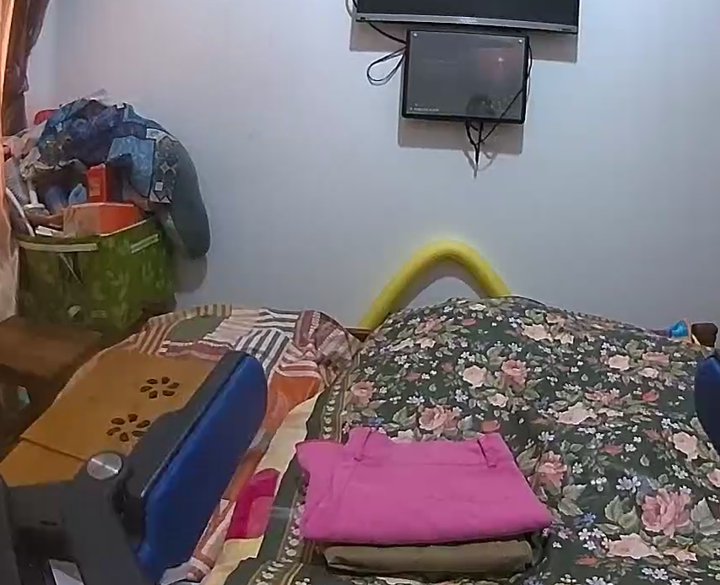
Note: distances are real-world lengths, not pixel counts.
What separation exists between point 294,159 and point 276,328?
0.736 metres

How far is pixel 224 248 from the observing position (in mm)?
1868

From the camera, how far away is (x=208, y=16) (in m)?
1.619

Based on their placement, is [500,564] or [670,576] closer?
[670,576]

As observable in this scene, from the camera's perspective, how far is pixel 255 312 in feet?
4.209

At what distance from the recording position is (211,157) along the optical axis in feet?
5.803

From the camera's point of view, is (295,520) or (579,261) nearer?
(295,520)

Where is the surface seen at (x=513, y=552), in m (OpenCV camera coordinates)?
(0.138, 0.269, 0.464)

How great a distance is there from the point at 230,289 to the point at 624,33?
5.534 ft

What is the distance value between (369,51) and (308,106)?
0.275 meters

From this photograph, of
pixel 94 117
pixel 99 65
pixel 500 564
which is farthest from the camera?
pixel 99 65

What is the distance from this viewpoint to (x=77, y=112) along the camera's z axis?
1.573 meters

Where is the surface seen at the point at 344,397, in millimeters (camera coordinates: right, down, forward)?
(-30, 178, 877)

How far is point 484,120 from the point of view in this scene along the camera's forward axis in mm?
1527

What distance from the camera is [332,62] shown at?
1.610 m

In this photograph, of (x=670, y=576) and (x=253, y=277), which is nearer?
(x=670, y=576)

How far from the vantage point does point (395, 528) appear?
1.559 ft

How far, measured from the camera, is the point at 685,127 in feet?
4.874

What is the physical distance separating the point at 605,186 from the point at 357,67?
0.943m

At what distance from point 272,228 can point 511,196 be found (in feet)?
2.765

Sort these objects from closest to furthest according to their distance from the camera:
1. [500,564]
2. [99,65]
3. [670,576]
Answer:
[670,576] → [500,564] → [99,65]

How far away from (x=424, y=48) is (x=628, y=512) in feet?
4.657

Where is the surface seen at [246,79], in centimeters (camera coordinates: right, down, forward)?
(-42.0, -71.0, 166.9)
